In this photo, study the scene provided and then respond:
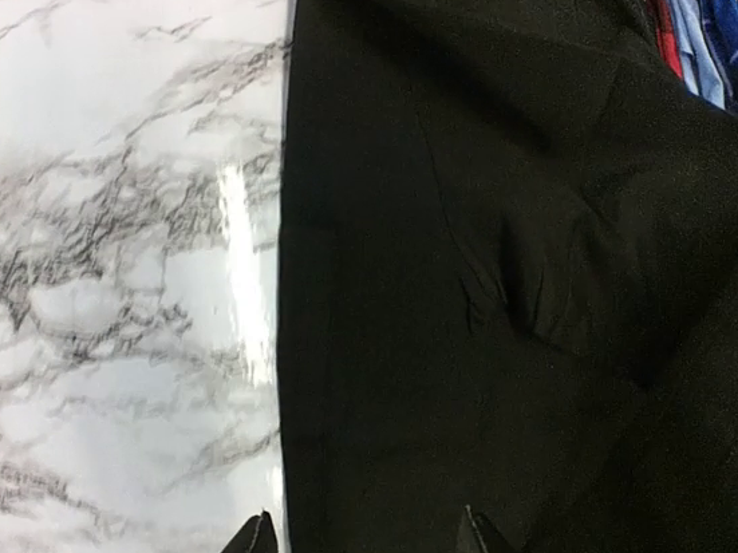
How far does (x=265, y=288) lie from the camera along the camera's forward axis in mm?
179

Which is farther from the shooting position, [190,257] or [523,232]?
[523,232]

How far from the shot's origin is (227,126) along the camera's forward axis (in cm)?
17.9

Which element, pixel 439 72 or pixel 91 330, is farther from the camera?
pixel 439 72

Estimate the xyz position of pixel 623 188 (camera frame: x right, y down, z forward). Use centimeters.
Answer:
(14.5, -5.2, 22.8)

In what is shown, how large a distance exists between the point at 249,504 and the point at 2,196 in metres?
0.167

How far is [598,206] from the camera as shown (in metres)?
0.231

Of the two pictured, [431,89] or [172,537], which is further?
[431,89]

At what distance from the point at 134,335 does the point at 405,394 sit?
0.375ft

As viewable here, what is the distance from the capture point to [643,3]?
0.278 m

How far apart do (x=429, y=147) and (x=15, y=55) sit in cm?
20.1

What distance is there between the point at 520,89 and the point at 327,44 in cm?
10.5

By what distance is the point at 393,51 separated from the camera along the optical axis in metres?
0.201

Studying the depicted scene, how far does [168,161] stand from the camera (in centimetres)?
16.9

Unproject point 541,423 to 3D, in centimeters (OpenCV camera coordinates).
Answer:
(9.0, 7.5, 21.3)

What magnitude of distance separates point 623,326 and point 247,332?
0.201 m

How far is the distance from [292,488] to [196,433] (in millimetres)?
45

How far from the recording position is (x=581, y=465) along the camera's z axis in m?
0.219

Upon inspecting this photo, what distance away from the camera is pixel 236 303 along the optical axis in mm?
174

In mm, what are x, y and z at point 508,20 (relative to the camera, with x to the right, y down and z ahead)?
(81, -149, 226)

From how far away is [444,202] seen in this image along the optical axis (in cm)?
20.2
